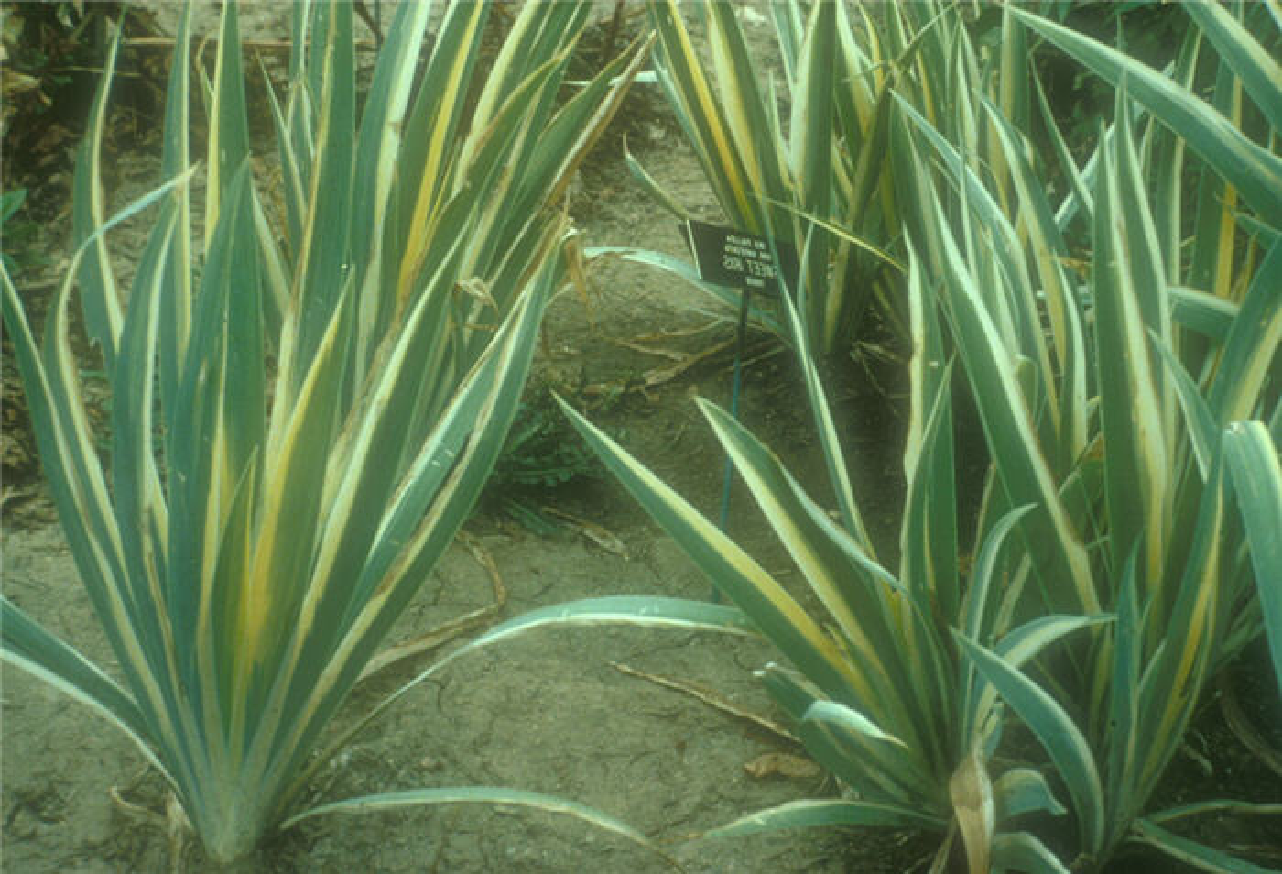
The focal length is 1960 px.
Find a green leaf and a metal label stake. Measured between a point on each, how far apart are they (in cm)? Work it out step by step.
Green leaf: at (826, 818), depth ~ 132.0 cm
Metal label stake: at (748, 277), depth ~ 169.6 cm
Difference across the image ~ 39.6 cm
Depth difference = 169.6 - 132.0 = 37.6 cm
Straight-line distance = sqrt(difference across the image**2 + depth difference**2) = sqrt(39.6**2 + 37.6**2) = 54.6 cm
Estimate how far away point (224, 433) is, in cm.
127.1
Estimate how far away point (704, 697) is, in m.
1.54
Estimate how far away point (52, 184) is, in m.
2.19
